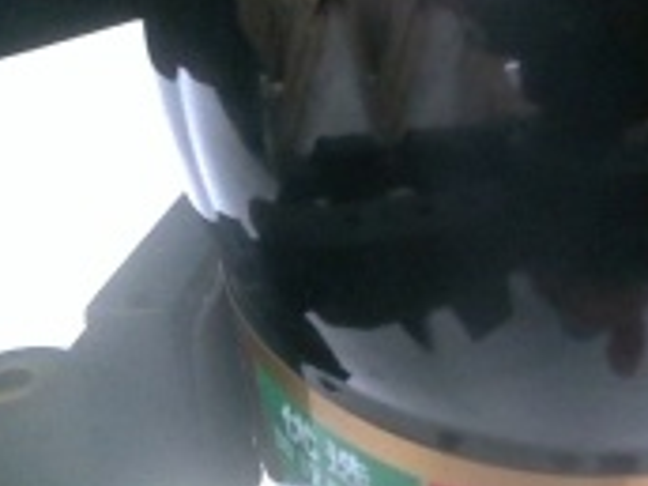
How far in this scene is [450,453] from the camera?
0.215ft

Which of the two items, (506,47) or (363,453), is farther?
(363,453)

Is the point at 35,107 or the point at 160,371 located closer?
the point at 160,371

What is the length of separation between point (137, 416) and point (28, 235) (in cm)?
25.9

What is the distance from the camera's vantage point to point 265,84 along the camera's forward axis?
57 mm

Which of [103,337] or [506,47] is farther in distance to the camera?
[103,337]

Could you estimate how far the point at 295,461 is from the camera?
0.260 feet

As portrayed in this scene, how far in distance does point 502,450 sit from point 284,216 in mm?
24

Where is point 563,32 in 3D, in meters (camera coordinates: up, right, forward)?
(0.013, 0.014, 0.046)

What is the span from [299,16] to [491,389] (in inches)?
1.18

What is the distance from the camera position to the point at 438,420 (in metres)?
0.064

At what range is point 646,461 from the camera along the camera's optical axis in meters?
0.062

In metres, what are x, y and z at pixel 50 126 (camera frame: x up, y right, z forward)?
(0.054, -0.121, 0.388)

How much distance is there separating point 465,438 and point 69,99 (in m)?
0.378

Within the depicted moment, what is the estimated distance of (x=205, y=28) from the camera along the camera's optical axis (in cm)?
6.0

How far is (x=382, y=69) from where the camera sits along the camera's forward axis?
5.2cm

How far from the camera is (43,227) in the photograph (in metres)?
0.320

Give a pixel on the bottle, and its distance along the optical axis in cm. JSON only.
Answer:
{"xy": [600, 92], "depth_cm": 4.7}
